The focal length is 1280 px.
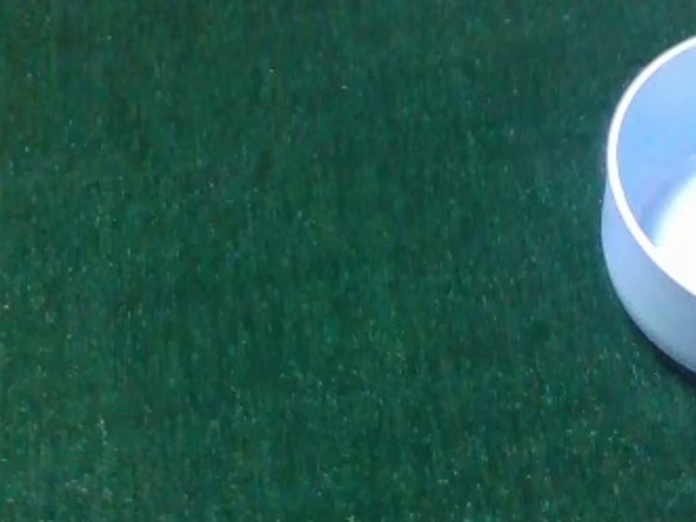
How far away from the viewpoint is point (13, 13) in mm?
491

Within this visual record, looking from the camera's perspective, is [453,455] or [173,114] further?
[173,114]

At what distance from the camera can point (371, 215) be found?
17.26 inches

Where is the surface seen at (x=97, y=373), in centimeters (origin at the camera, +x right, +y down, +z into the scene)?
(-8.0, 3.6, 40.8)

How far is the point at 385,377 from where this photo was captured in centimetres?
40.5

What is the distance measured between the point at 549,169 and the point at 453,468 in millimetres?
118

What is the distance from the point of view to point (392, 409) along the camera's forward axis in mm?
399

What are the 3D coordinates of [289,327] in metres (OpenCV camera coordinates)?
(-0.019, 0.022, 0.416)

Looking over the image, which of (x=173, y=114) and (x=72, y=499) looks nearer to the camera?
(x=72, y=499)

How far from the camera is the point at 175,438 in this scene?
0.396 metres

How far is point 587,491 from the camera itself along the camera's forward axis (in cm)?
38.4

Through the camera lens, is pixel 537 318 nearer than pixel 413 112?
Yes

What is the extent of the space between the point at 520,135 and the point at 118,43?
155mm

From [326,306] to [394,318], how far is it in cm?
2.3

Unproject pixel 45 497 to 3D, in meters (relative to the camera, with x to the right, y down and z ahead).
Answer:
(-0.091, 0.071, 0.386)

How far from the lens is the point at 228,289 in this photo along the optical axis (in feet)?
1.391

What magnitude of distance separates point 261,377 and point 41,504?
0.252ft

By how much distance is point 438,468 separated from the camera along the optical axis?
15.29 inches

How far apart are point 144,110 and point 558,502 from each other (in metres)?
0.204

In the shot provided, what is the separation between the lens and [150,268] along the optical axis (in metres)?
0.429
